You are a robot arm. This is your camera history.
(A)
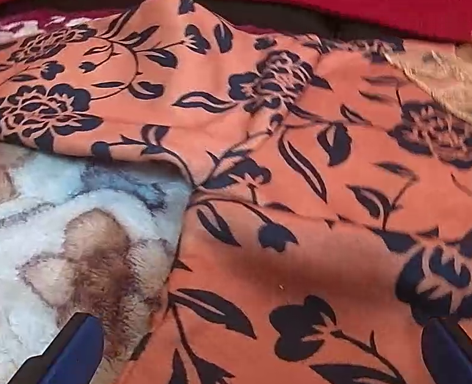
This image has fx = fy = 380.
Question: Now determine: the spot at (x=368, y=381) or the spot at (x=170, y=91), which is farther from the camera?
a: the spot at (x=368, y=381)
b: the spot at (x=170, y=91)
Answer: b

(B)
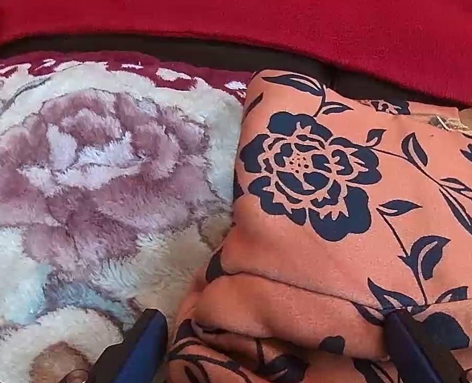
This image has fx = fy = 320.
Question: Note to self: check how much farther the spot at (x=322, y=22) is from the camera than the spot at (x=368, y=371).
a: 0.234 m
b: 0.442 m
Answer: a

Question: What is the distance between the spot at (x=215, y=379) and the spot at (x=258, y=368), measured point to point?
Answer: 0.015 m.

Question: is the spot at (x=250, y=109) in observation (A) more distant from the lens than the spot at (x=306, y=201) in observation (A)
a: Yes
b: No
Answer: a

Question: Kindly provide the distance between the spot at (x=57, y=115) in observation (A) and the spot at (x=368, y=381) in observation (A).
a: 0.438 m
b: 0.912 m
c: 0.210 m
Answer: c

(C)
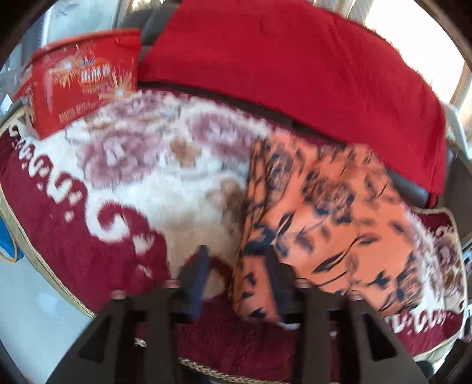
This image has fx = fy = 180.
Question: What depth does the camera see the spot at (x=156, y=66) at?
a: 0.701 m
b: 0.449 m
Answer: b

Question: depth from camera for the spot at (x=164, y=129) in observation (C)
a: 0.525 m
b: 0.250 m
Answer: b

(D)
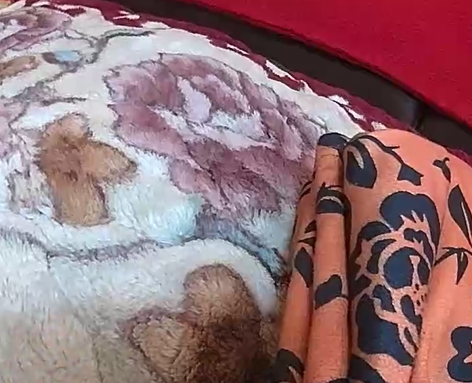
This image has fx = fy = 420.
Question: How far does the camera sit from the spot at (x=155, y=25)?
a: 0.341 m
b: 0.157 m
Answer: a

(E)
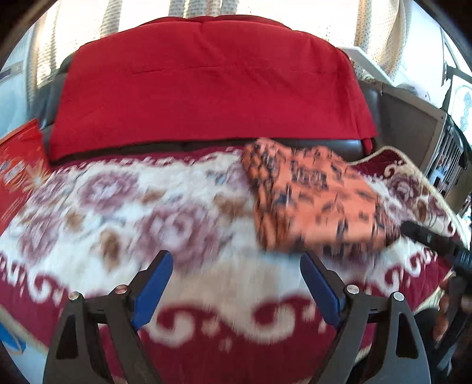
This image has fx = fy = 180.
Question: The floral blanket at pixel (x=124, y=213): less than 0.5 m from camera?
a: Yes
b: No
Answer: a

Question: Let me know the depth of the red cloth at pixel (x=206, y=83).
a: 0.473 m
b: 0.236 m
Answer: a

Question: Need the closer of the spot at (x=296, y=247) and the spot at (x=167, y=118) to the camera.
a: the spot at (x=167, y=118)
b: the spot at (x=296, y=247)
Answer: b

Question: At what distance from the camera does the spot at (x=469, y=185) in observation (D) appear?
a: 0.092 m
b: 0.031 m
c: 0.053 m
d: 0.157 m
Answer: d

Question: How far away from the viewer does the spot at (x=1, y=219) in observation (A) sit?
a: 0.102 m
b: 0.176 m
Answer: b

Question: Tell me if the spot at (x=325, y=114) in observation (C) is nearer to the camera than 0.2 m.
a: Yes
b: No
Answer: b

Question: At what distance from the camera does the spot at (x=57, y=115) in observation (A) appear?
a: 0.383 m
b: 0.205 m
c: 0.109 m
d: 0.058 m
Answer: b

